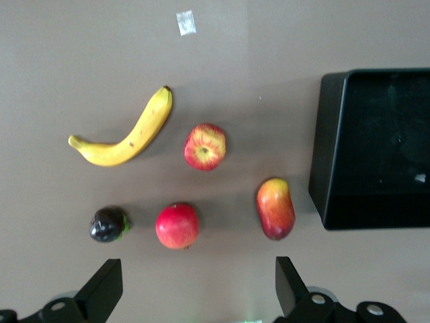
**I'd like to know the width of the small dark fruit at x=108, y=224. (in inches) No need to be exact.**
3

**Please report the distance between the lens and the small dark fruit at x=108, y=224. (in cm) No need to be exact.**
47

